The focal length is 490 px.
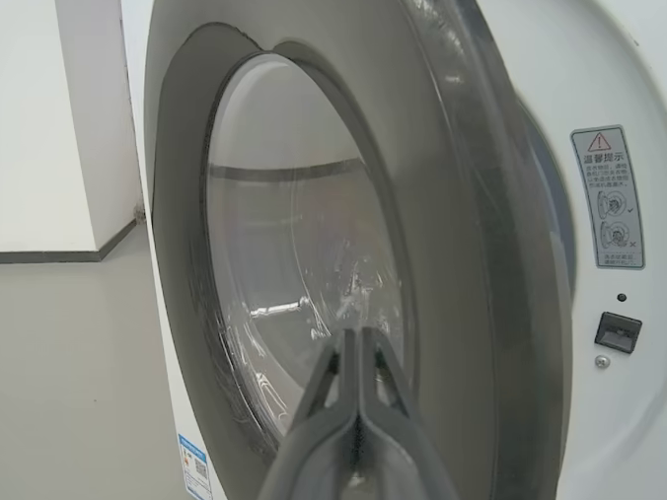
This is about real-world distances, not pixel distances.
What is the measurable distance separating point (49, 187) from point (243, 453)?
1324mm

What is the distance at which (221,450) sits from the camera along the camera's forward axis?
1.563ft

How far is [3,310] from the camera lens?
1315 millimetres

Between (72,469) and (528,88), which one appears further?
(72,469)

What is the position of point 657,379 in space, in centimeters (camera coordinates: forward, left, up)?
(27.3, -18.6, -7.4)

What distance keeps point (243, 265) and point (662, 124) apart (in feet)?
1.131

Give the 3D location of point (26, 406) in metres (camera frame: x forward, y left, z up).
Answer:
(0.925, 0.596, -0.304)

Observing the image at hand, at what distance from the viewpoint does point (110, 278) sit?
1.513 metres

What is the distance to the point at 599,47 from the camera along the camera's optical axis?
0.819 ft

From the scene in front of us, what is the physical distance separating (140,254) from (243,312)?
4.536ft

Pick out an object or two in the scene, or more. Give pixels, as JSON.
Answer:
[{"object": "door", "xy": [439, 255]}]

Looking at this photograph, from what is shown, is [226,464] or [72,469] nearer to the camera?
[226,464]

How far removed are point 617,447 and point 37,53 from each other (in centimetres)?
155.2

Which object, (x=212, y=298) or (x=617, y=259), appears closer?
(x=617, y=259)

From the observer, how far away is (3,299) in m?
1.377

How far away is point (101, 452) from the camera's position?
0.814 metres

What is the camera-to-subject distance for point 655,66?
22.9cm

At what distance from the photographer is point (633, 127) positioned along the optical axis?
0.252 m
